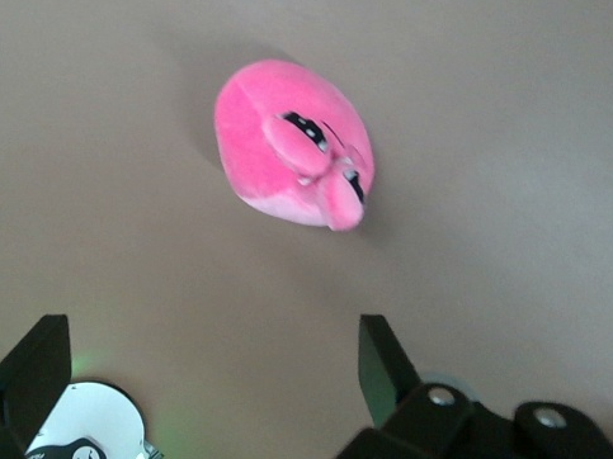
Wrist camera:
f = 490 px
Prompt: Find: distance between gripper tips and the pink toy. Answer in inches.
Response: About 9.5 in straight-line.

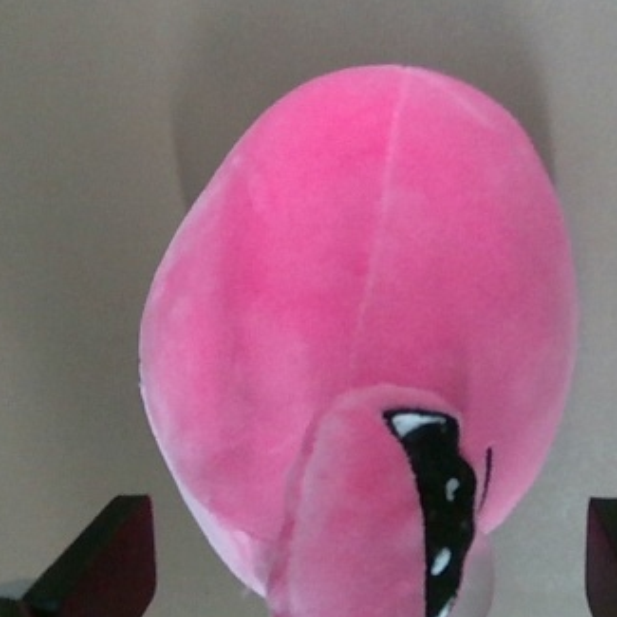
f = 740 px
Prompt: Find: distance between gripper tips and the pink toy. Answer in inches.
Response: About 2.0 in straight-line.

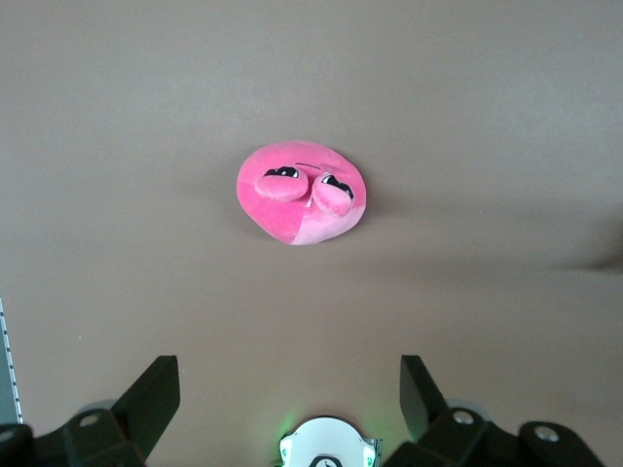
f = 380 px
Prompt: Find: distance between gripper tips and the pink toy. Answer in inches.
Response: About 11.6 in straight-line.

